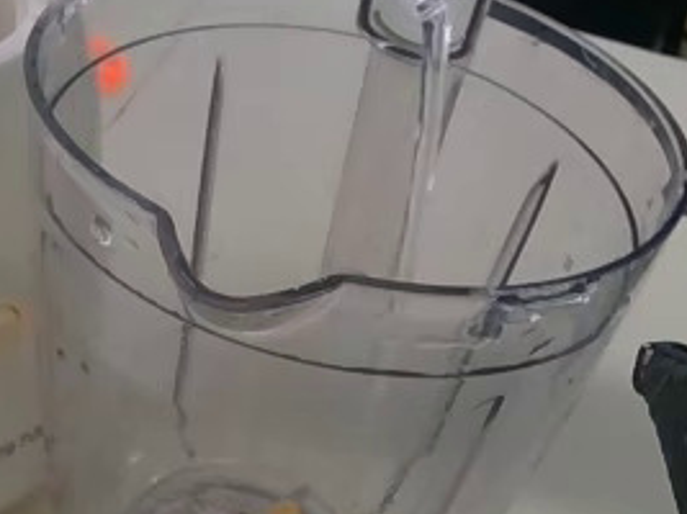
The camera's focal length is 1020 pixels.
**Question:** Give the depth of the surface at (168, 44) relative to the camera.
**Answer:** 24.3 cm.

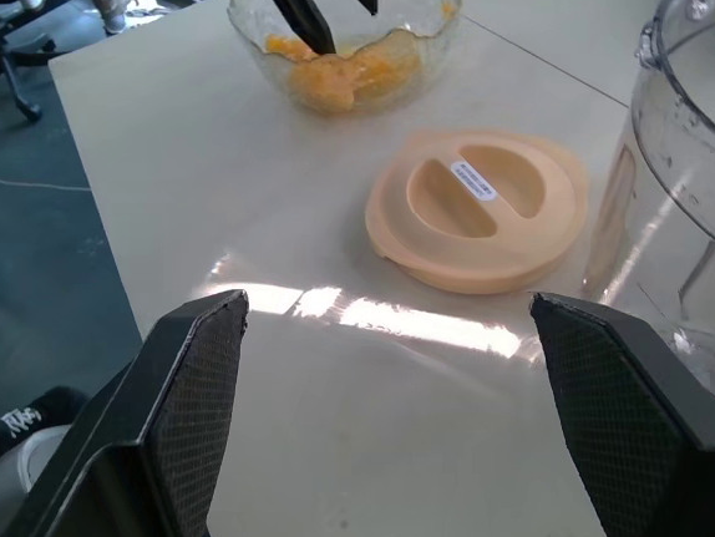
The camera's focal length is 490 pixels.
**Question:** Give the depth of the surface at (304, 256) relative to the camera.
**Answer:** 32.6 cm.

